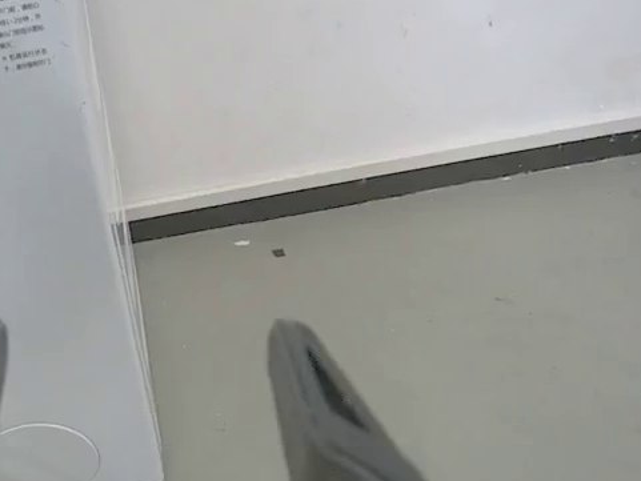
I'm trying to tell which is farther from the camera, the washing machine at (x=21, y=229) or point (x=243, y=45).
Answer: Point (x=243, y=45).
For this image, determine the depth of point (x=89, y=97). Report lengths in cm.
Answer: 42.4 centimetres.
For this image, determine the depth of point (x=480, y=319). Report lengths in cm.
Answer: 90.7 centimetres.
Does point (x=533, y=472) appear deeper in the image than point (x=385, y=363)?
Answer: No.
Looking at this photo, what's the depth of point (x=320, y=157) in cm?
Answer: 109.2 centimetres.
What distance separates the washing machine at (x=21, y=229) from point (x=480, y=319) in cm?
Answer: 62.7 centimetres.
